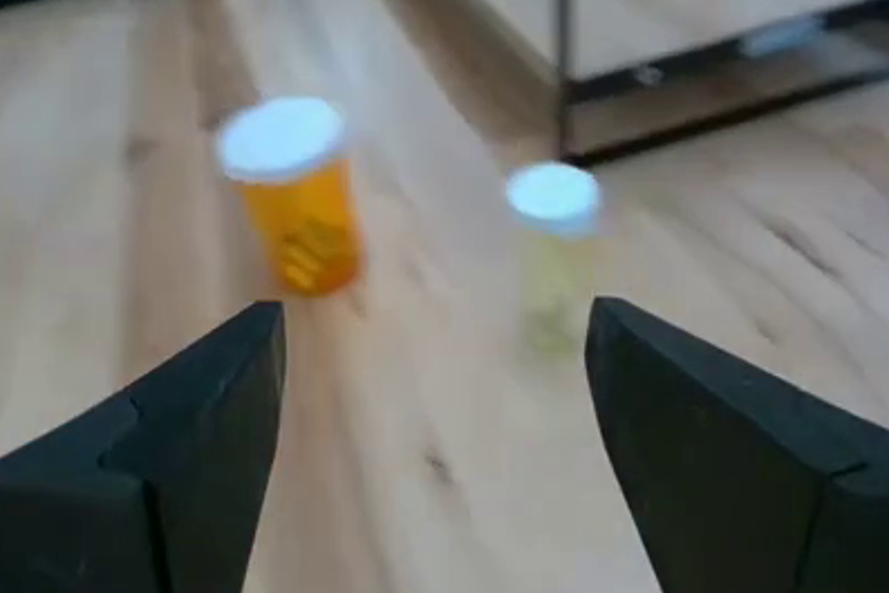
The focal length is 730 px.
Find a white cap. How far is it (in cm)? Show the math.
Location: (281, 137)
Endpoints: (219, 153), (344, 128)
Size in the image = √((344 - 219)² + (153 - 128)²) = 127 px
Real size ≈ 4.5 cm
Distance = focal length × real size / size in the image = 730 × 4.5 / 127 = 25.9 cm
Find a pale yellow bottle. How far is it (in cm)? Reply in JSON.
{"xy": [554, 191], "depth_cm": 21.9}
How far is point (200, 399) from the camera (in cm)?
7.3
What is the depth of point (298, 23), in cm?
49.1
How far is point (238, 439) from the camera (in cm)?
8.1
